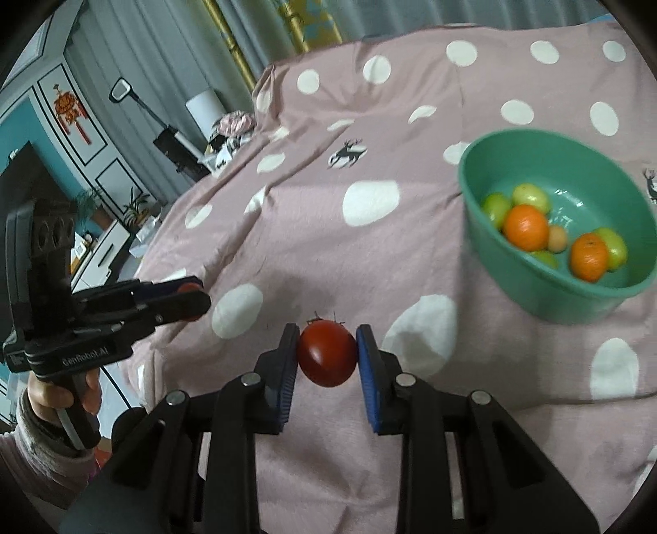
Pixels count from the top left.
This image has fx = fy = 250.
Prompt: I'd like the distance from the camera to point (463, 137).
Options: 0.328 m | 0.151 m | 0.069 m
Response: 0.328 m

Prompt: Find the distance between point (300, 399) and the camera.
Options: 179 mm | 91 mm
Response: 179 mm

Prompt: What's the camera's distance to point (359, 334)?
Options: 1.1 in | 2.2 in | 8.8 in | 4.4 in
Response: 4.4 in

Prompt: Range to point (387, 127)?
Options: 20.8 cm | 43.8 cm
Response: 43.8 cm

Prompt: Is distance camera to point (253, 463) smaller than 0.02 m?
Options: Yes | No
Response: No

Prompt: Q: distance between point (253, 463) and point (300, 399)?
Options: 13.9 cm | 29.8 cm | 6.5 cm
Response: 13.9 cm

